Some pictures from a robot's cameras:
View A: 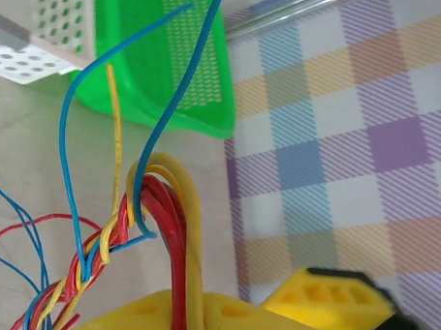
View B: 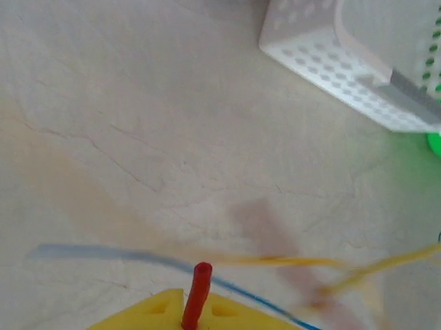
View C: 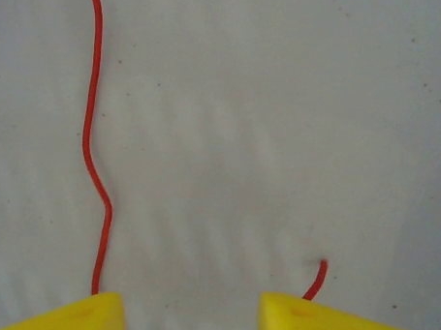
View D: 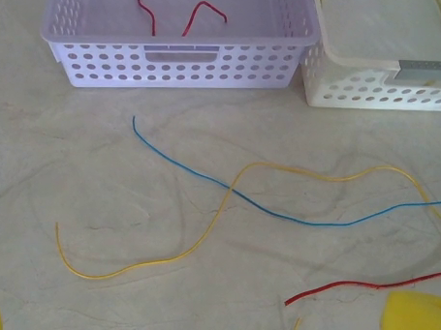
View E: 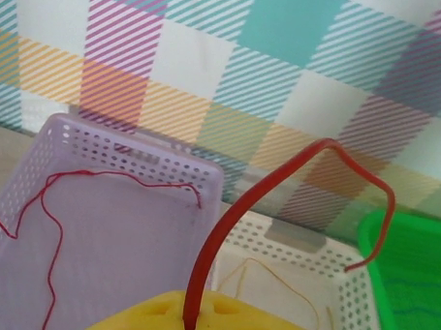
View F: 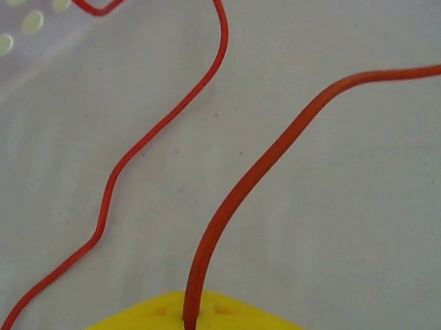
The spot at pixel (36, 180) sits 0.142 m from the camera.
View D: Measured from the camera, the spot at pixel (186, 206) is 0.352 m away.
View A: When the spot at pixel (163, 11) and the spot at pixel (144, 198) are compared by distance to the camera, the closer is the spot at pixel (144, 198).
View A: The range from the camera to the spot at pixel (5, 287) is 0.286 m.
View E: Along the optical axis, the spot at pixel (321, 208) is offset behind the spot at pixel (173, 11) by 0.206 m.
